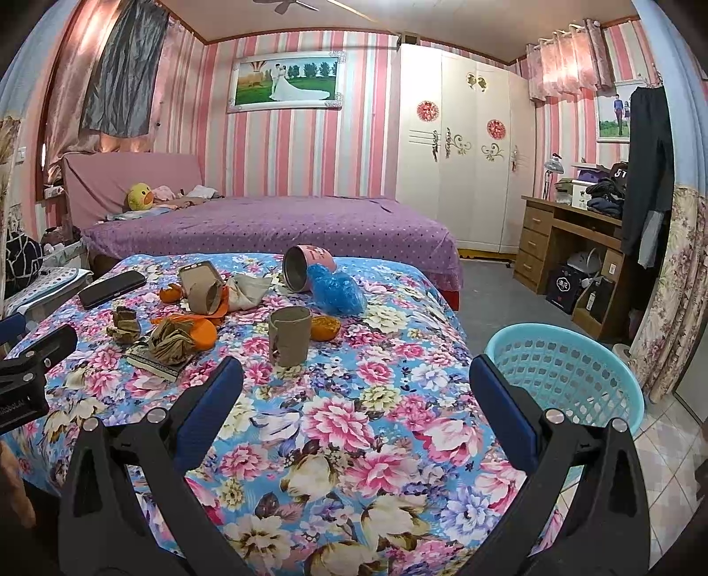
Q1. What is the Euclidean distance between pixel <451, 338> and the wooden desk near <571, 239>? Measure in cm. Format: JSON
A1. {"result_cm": 212.7}

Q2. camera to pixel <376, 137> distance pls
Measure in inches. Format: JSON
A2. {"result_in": 109.3}

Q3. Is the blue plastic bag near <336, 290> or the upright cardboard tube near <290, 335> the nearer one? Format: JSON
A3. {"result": "upright cardboard tube"}

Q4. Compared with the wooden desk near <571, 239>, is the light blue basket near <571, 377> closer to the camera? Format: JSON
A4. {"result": true}

